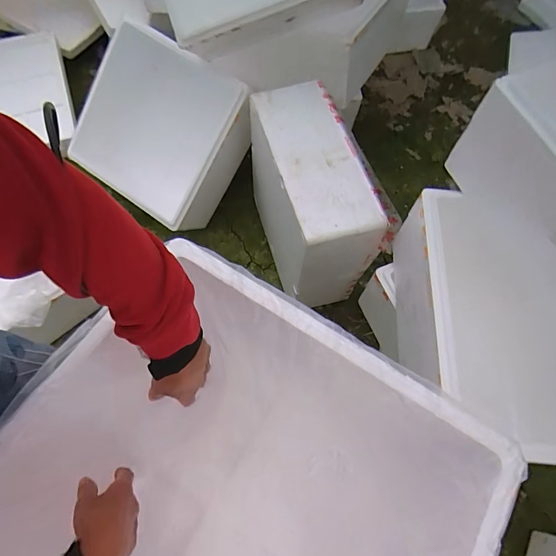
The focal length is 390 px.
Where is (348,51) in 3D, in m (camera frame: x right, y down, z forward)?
(0.193, -0.617, 1.064)

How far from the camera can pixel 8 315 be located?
0.997 meters

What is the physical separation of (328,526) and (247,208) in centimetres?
109.1

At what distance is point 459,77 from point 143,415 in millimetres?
1926

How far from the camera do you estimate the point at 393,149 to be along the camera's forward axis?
1581mm

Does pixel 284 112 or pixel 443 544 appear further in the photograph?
pixel 284 112

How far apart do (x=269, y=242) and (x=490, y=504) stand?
1.032m

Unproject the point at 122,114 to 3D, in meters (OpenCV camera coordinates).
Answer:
(-0.611, -0.644, 1.537)

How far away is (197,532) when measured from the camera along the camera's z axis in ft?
1.642

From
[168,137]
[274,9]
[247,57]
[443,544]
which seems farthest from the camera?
[168,137]

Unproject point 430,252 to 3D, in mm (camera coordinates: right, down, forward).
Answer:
(275, -46, 701)

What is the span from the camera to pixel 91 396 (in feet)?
1.502

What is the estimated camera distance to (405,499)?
16.60 inches

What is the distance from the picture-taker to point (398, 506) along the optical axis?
0.424 meters

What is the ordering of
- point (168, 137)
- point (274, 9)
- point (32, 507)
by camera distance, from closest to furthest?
point (32, 507), point (274, 9), point (168, 137)

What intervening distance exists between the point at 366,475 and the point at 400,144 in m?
1.439

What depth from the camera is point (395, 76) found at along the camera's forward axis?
68.50 inches

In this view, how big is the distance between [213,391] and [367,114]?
4.784ft

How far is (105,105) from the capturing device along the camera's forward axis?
5.009 feet

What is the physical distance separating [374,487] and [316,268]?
1.931ft

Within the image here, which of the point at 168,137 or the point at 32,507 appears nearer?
the point at 32,507

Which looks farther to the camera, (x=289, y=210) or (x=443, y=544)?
(x=289, y=210)

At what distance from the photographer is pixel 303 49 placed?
3.553 ft
